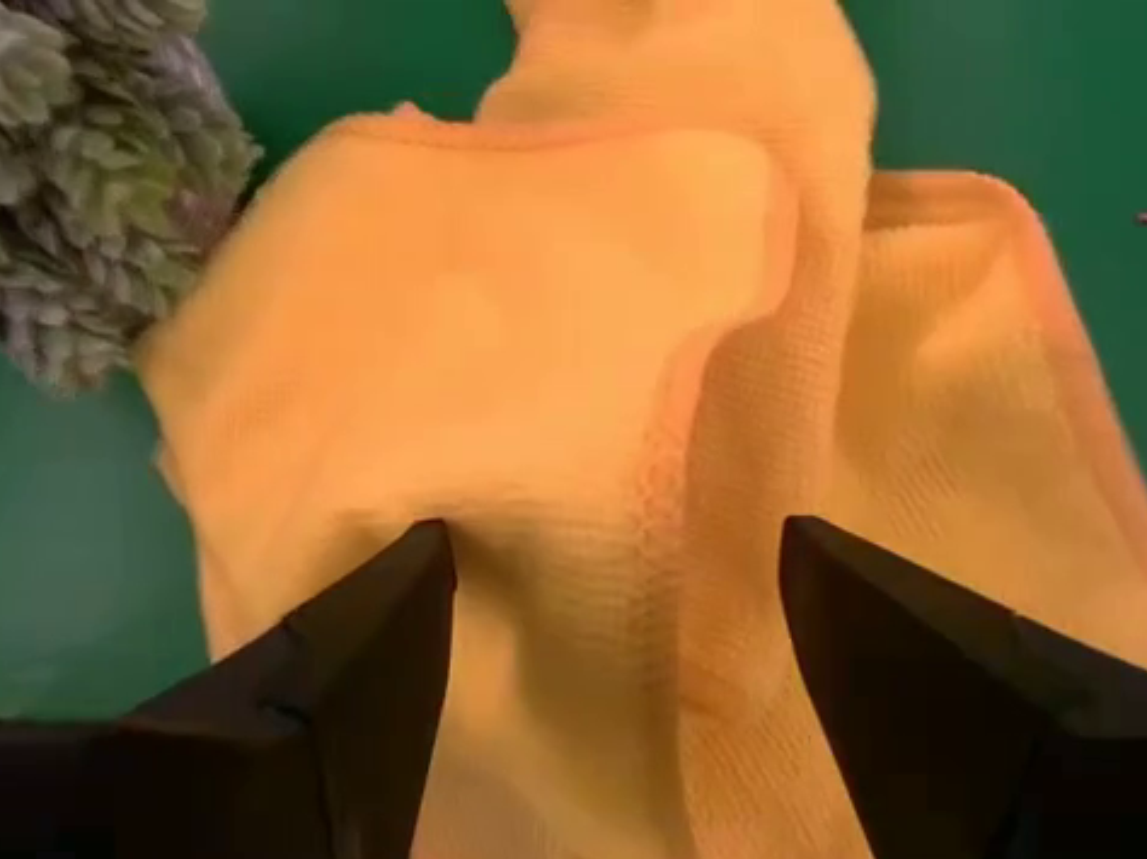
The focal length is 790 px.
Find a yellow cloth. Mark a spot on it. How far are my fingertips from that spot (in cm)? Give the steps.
Where the fingertips would meet: at (612, 567), depth: about 10.9 cm
Yellow cloth: at (584, 325), depth: about 13.3 cm
Ahead = object depth - fingertip depth = 13.3 - 10.9 = 2.4 cm
Right of the fingertips: about -0.2 cm
Down from the fingertips: about -3.7 cm
Total distance = sqrt(ahead^2 + right^2 + down^2) = sqrt(2.4^2 + (-0.2)^2 + (-3.7)^2) = 4.4 cm
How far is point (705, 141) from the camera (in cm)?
14.4
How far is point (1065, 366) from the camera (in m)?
0.139
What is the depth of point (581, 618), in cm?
11.4
